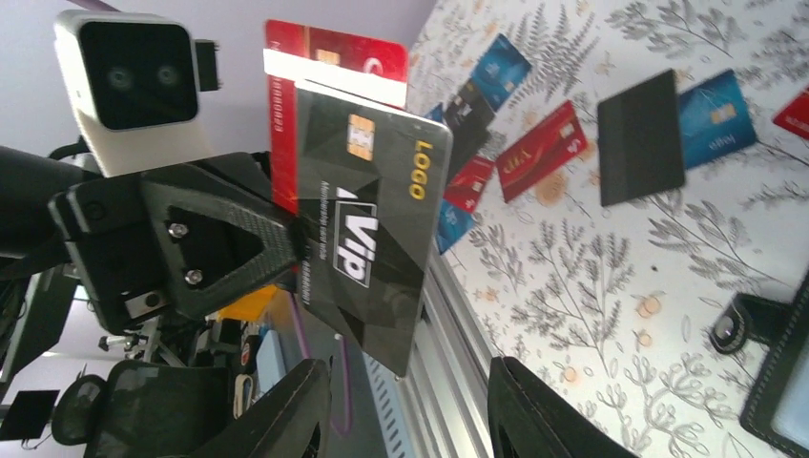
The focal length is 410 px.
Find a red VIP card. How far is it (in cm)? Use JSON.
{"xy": [554, 142], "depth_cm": 33.3}
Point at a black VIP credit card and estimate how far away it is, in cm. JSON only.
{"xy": [372, 148], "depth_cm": 10.9}
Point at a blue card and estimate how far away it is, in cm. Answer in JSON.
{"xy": [717, 133], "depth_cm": 23.2}
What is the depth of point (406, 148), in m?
0.102
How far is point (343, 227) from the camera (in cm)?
12.7
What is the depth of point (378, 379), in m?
0.444
